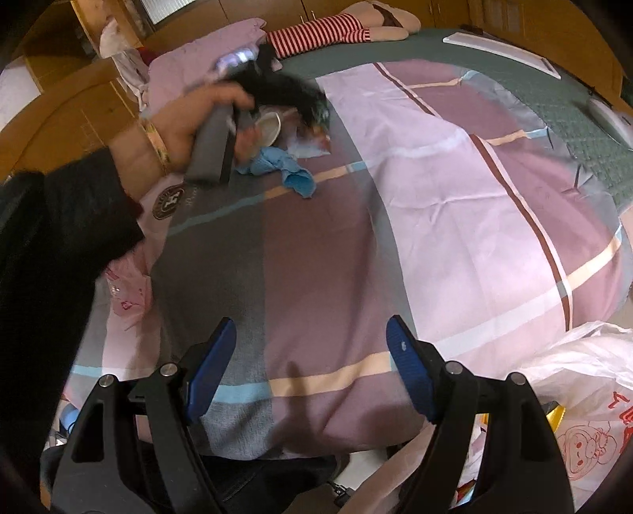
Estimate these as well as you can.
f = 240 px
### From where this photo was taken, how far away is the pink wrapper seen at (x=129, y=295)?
The camera is 221 mm from the pink wrapper seen at (x=129, y=295).

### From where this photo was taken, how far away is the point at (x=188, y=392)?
The camera is 64 mm from the point at (x=188, y=392).

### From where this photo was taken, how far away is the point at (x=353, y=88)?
The camera is 381 mm from the point at (x=353, y=88).

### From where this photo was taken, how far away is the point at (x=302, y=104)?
The camera is 254 mm from the point at (x=302, y=104).

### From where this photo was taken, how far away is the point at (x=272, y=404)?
The camera is 155 mm from the point at (x=272, y=404).

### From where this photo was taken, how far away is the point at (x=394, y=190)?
The camera is 218 mm from the point at (x=394, y=190).

